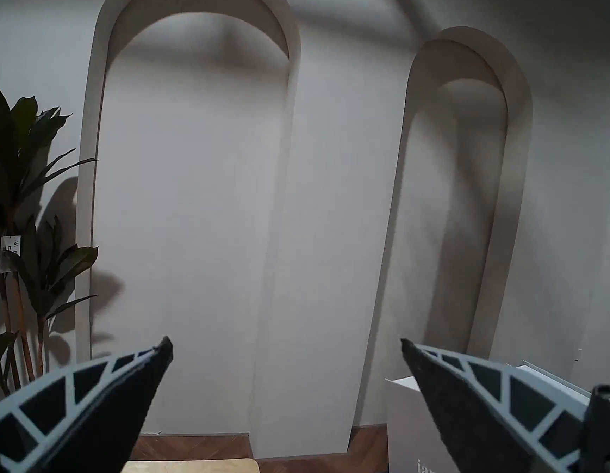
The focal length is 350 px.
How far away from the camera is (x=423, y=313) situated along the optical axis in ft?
6.29

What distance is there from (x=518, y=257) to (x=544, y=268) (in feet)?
0.80

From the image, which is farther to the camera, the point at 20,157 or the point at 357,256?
the point at 357,256

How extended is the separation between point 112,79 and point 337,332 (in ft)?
4.89

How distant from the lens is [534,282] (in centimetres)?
187.4

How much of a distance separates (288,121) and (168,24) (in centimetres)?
66.9

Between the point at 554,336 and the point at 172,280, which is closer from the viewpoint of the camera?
the point at 172,280

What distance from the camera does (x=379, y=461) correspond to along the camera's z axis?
5.366 feet

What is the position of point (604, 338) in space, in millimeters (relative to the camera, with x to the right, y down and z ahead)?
(2546, 844, 2526)

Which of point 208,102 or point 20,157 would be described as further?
point 208,102

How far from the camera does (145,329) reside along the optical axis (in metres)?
1.53

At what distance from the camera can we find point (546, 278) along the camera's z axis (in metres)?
1.90

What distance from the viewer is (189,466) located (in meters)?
0.57

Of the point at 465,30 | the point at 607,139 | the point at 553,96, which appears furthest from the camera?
the point at 607,139

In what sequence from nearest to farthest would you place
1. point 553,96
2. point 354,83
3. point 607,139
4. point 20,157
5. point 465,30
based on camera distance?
point 20,157 < point 354,83 < point 465,30 < point 553,96 < point 607,139

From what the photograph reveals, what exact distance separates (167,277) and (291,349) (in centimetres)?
65.8

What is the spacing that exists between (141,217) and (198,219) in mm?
248

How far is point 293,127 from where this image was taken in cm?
140.2

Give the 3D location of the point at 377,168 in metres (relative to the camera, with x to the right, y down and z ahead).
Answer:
(0.322, -0.303, 1.524)

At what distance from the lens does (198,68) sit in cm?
144.2

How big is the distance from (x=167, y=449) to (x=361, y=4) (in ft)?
7.31

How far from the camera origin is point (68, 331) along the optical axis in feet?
4.14

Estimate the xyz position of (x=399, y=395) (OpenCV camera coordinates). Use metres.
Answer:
(0.107, 0.178, 0.370)
